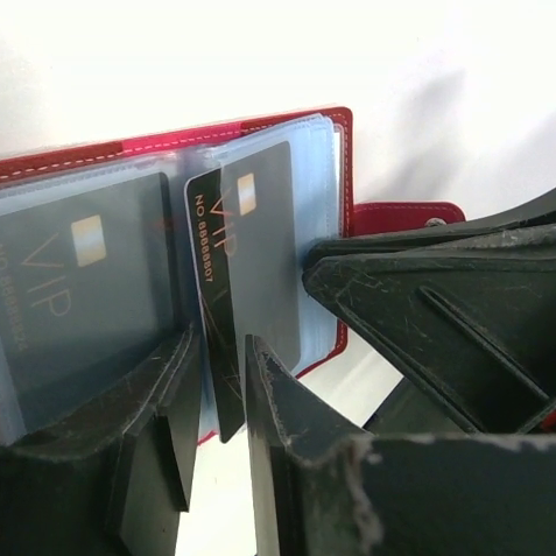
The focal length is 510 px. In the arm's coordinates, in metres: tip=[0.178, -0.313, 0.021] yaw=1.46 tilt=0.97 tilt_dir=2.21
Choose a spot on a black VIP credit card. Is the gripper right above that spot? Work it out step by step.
Black VIP credit card: at (76, 253)
Going straight down, the gripper lands at: (218, 341)
Gap right in the picture ≈ -0.041 m
Gap up in the picture ≈ 0.033 m
Picture right, in the arm's axes = (cos(yaw), sin(yaw)) = (cos(1.46), sin(1.46)) = (0.111, 0.994)
Picture up, in the arm's axes = (-sin(yaw), cos(yaw)) = (-0.994, 0.111)
Move = gap right × picture right + gap up × picture up = -0.041 × (0.111, 0.994) + 0.033 × (-0.994, 0.111) = (-0.037, -0.037) m
Target = tip + move = (0.178, -0.313) + (-0.037, -0.037) = (0.141, -0.350) m
Distance to move = √((-0.037)² + (-0.037)²) = 0.052 m
Lined up (within 0.02 m)? 0.052 ≥ 0.02, so no
